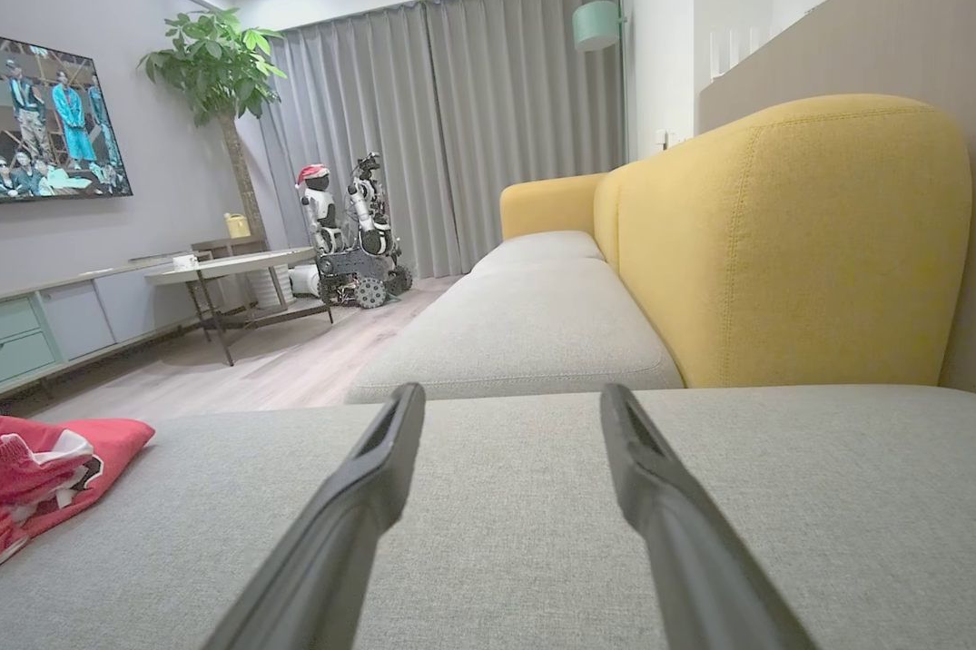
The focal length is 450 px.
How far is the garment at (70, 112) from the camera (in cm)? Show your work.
True size ≈ 37.0 cm
Edge pixels: (63, 85), (82, 159)
Apparent size = √((82 - 63)² + (159 - 85)²) = 76 px
Distance from the camera = focal length · true size / apparent size = 450 · 37.0 / 76 = 219.1 cm
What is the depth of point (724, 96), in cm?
136.8
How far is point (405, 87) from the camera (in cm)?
351.0
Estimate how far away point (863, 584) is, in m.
0.239
